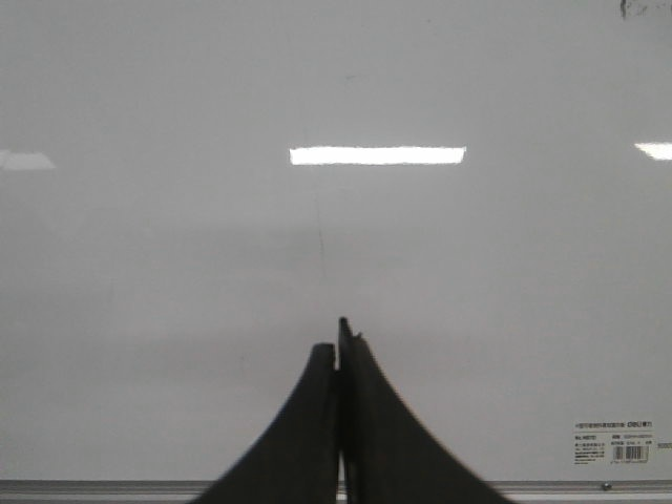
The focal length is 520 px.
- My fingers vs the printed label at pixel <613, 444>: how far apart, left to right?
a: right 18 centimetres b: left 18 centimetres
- a: right 18 centimetres
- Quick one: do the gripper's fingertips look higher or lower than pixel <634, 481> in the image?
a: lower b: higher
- b: higher
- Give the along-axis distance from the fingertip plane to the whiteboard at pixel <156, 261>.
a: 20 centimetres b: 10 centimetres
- a: 20 centimetres
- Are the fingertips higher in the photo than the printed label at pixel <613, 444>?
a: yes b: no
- a: yes
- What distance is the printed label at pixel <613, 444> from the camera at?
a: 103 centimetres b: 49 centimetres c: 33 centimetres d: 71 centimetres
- c: 33 centimetres
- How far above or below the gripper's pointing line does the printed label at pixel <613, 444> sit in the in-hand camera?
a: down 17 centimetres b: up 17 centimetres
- a: down 17 centimetres
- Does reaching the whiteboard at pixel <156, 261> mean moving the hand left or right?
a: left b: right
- a: left
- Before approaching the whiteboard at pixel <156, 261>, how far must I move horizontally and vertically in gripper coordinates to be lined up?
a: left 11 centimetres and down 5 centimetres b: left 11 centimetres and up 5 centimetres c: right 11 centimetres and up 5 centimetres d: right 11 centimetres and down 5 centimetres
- a: left 11 centimetres and down 5 centimetres
